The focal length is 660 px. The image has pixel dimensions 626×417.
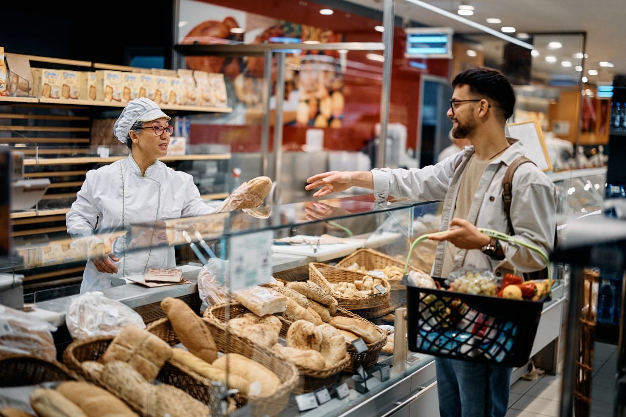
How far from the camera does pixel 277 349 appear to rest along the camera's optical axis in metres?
2.40

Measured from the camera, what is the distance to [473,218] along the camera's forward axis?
2.46 metres

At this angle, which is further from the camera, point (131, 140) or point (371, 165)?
point (371, 165)

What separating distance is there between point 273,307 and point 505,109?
1190mm

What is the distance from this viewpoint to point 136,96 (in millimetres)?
5566

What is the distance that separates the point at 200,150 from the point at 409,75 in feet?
18.7

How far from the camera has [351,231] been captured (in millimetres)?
3221

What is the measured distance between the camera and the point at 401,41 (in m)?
10.7

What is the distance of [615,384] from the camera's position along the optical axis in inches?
84.4

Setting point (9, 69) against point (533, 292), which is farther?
point (9, 69)

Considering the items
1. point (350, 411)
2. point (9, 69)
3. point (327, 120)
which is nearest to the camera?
point (350, 411)

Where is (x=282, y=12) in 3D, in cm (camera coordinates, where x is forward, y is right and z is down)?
(889, -41, -262)

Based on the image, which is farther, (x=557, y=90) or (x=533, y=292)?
(x=557, y=90)

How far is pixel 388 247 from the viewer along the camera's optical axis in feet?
11.8

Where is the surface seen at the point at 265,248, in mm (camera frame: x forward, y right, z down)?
(2082, -150, 124)

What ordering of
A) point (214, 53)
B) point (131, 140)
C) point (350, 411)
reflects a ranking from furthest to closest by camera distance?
point (214, 53)
point (131, 140)
point (350, 411)

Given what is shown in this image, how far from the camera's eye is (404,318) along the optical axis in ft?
9.62

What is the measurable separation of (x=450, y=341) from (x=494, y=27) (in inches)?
278

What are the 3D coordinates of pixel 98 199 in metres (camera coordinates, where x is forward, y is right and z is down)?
(3.53, -1.14, -0.05)

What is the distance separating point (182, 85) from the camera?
606 cm

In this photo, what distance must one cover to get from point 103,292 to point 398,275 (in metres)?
1.57

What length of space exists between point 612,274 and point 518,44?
3.63m

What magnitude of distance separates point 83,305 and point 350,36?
8.55 m
